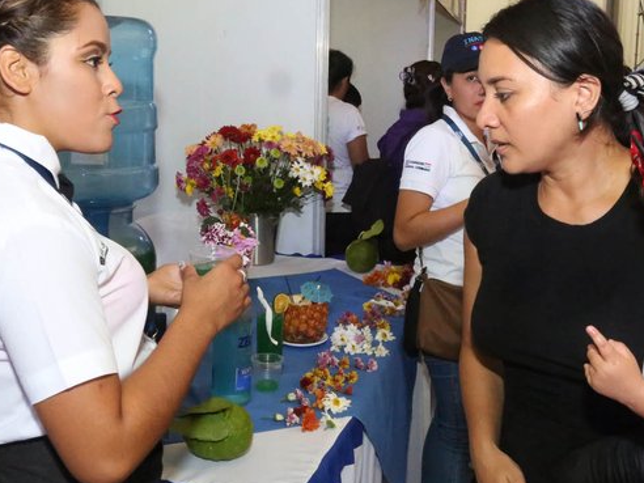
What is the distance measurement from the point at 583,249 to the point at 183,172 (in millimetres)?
2620

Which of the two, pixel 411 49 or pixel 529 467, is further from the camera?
pixel 411 49

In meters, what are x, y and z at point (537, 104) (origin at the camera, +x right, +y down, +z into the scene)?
(0.38, -0.24, 1.39)

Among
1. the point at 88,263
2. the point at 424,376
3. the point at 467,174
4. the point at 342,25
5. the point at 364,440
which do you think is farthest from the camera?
the point at 342,25

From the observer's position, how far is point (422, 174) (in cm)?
238

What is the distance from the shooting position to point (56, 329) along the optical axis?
0.95 meters

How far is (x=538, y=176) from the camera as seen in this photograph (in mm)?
1541

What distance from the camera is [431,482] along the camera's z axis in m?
2.30

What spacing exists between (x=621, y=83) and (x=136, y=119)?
2.57 metres

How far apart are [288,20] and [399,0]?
12.0ft

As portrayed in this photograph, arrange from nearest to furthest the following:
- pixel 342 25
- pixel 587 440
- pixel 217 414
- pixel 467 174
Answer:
pixel 587 440 < pixel 217 414 < pixel 467 174 < pixel 342 25

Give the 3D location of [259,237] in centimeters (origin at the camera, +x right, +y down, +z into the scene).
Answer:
(-27, -2, 345)

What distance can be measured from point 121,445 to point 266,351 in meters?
1.27

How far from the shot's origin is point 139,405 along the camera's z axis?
102 cm

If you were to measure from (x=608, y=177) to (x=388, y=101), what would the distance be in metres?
6.05

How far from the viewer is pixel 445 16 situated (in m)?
9.30

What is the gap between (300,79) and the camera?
367cm

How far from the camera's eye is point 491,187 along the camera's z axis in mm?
1602

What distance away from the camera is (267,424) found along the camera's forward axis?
6.28 ft

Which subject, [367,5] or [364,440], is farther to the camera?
[367,5]

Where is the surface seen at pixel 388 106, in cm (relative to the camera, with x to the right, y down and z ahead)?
(62, -125, 737)

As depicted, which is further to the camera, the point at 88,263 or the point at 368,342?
the point at 368,342

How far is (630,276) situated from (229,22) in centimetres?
271
